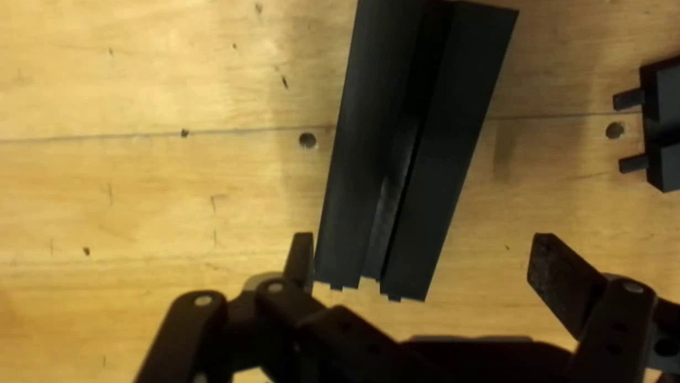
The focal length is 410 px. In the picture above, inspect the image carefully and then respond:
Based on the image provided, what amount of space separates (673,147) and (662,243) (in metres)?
0.067

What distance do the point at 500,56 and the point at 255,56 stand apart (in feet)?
0.386

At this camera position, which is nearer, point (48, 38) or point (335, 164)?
point (335, 164)

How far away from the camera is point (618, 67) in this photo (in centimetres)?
19.3

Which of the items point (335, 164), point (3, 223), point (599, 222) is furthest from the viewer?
point (3, 223)

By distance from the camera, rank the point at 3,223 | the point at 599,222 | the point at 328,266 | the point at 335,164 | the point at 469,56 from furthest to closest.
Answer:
the point at 3,223, the point at 599,222, the point at 328,266, the point at 335,164, the point at 469,56

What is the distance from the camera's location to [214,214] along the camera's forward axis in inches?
9.79

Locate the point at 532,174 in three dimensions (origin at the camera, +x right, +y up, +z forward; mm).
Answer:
(105, 9, 220)

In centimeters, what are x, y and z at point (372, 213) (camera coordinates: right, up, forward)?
(1.5, -1.0, 18.8)

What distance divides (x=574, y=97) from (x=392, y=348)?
0.582 ft

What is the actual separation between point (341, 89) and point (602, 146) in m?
0.139

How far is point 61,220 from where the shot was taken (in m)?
0.261

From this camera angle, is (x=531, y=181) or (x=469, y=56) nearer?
(x=469, y=56)

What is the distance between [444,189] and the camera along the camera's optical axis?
0.184m

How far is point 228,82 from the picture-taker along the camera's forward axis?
21.4 cm

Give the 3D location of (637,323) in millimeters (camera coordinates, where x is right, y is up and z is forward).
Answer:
(68, -30, 91)

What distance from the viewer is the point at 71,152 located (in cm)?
24.0

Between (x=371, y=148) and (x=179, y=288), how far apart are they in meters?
0.178

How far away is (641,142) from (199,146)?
0.774 ft

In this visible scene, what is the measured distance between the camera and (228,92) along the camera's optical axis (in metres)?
0.217

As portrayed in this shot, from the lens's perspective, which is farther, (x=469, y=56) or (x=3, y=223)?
(x=3, y=223)

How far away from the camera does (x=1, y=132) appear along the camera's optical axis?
239 mm

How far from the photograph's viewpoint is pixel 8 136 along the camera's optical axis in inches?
9.43
